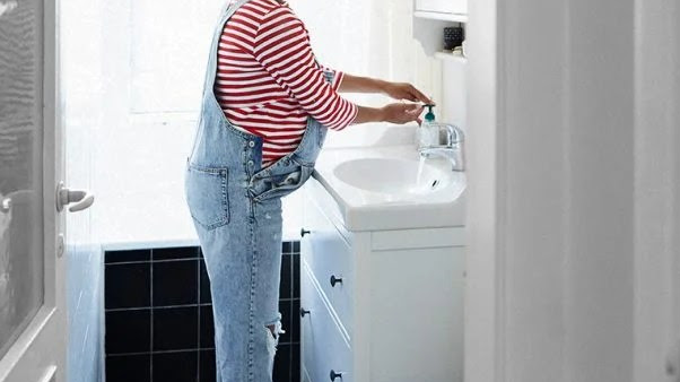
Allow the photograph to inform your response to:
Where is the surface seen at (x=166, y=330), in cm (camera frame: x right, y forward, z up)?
(-58, 335, -47)

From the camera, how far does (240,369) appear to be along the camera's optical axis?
257cm

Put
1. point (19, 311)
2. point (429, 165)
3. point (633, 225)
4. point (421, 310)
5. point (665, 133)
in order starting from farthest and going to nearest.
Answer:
1. point (429, 165)
2. point (421, 310)
3. point (19, 311)
4. point (633, 225)
5. point (665, 133)

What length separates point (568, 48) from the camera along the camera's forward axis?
3.32ft

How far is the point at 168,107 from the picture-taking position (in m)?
3.42

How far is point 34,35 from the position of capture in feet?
4.85

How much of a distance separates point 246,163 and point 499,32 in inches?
58.7

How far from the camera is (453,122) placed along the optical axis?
3196mm

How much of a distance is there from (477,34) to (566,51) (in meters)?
0.11

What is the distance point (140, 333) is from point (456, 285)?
138 centimetres

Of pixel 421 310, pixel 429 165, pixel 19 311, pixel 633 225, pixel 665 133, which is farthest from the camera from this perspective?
pixel 429 165

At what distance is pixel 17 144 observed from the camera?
4.58ft

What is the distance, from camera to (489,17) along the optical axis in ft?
3.43

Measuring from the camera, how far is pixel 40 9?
1.49 meters

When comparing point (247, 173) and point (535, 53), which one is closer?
point (535, 53)

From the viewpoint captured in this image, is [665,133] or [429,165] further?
[429,165]

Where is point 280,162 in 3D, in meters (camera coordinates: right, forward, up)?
(-0.15, 2.49, 0.07)

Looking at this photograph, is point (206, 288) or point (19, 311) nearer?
point (19, 311)

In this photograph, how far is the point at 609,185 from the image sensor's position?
1.00m

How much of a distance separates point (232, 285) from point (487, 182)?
4.94 ft

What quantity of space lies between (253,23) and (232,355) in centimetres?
84

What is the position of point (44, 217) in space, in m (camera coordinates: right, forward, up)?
(-0.45, 1.52, -0.04)

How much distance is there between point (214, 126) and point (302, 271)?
870 mm
